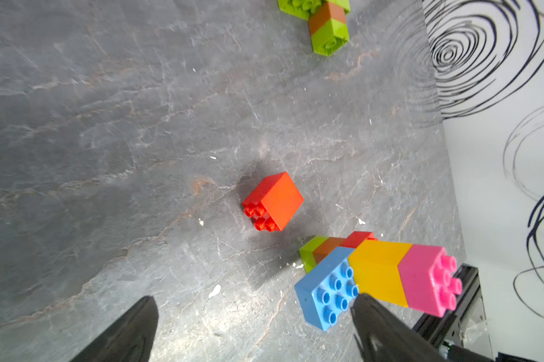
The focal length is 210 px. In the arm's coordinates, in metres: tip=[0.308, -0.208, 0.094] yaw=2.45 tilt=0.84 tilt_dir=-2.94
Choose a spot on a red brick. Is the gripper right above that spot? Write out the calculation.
Red brick: at (272, 203)
Where the gripper would land: (190, 273)
Offset right in the picture ≈ 0.057 m
Offset up in the picture ≈ 0.051 m
Picture right, in the arm's axes = (cos(yaw), sin(yaw)) = (cos(2.45), sin(2.45)) = (-0.770, 0.638)
Picture up, in the arm's axes = (-sin(yaw), cos(yaw)) = (-0.638, -0.770)
Move = offset right * picture right + offset up * picture up = 0.057 * (-0.770, 0.638) + 0.051 * (-0.638, -0.770) = (-0.076, -0.003) m
New position = tip + move = (0.308, -0.208) + (-0.076, -0.003) = (0.232, -0.211) m
Distance to move = sqrt((-0.076)^2 + (-0.003)^2) = 0.076 m
Lined up (within 0.02 m)? 0.076 >= 0.02, so no
